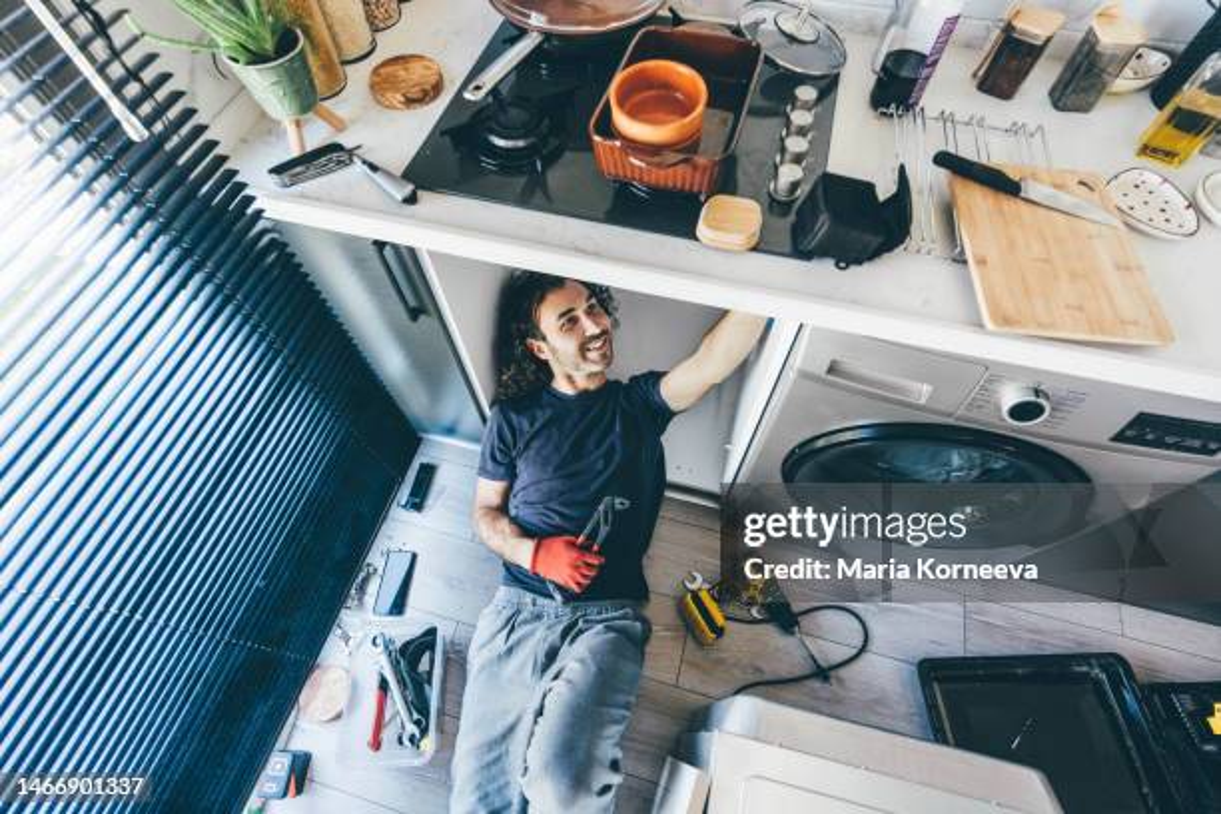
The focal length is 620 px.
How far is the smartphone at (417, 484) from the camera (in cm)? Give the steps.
Edge pixels: (431, 462), (409, 511)
Real size across the line of sight: about 16.0 cm
Size in pixels = sqrt((431 - 409)^2 + (511 - 462)^2) = 54 px
Distance from the camera = focal length * real size / size in pixels = 620 * 16.0 / 54 = 183.7 cm
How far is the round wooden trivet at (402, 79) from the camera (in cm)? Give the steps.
Edge pixels: (368, 82), (444, 82)
Real size across the line of sight: about 13.5 cm
Size in pixels = 444 - 368 = 76 px
Distance from the camera = focal length * real size / size in pixels = 620 * 13.5 / 76 = 110.1 cm
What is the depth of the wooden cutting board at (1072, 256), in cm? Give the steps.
Edge pixels: (951, 175), (1171, 340)
Real size across the line of sight: about 37.6 cm
Size in pixels = sqrt((1171 - 951)^2 + (340 - 175)^2) = 275 px
Distance from the camera = focal length * real size / size in pixels = 620 * 37.6 / 275 = 84.8 cm
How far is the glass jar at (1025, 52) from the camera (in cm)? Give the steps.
Edge pixels: (1045, 7), (985, 94)
Real size across the line of sight: about 17.4 cm
Size in pixels = sqrt((1045 - 985)^2 + (94 - 7)^2) = 106 px
Distance from the camera = focal length * real size / size in pixels = 620 * 17.4 / 106 = 101.8 cm
